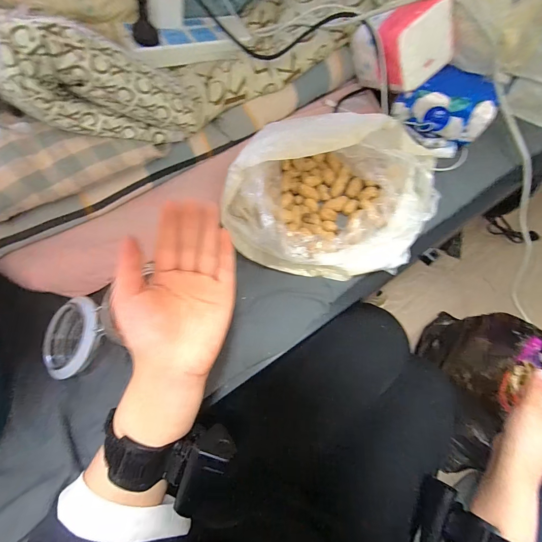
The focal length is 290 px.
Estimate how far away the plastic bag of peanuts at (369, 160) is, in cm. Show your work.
Endpoints: (221, 198), (440, 198)
Real size ~ 29.4 cm
Size in pixels = 440 - 221 = 219 px
Distance = focal length * real size / size in pixels = 290 * 29.4 / 219 = 38.9 cm
